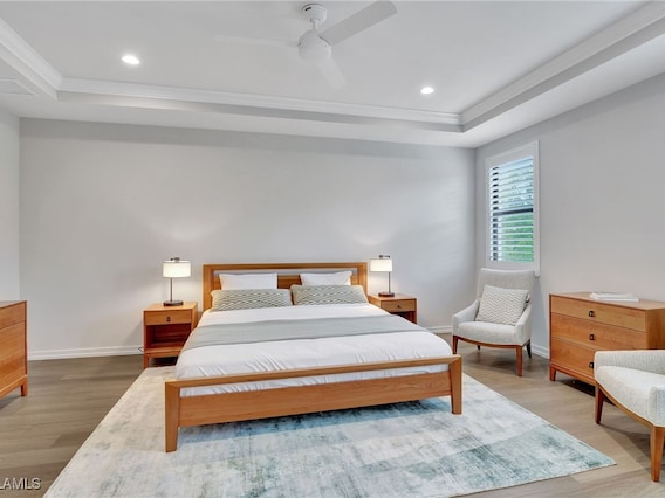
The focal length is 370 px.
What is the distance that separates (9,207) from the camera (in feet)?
13.1

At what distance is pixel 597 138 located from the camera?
3.63 metres

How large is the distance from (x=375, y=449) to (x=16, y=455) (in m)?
2.22

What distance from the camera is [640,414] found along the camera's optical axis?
215 cm

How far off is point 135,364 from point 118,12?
3332 millimetres

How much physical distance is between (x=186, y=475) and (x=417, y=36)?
3.38m

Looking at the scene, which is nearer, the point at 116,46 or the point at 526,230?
the point at 116,46

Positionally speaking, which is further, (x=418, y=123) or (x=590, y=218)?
(x=418, y=123)

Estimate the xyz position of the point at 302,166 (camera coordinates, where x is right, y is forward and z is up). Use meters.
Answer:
(-0.40, 4.92, 1.10)

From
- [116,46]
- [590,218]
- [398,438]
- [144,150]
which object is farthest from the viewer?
[144,150]

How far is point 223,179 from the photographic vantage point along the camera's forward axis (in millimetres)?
4680

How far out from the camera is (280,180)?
191 inches

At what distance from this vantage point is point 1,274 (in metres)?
3.86

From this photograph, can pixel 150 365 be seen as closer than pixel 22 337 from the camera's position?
No

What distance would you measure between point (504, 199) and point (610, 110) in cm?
168

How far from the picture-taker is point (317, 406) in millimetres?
2565

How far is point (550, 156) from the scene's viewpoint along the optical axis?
4.20 metres

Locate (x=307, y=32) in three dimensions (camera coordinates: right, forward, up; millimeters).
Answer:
(-175, 2567, 1509)

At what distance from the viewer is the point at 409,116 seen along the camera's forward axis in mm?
4552

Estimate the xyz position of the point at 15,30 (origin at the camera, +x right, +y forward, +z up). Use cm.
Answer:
(-239, 280, 165)

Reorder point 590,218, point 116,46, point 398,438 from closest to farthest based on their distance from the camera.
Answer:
point 398,438 → point 116,46 → point 590,218

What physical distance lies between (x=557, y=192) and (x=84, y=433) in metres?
4.90

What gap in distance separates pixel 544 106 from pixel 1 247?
583 centimetres
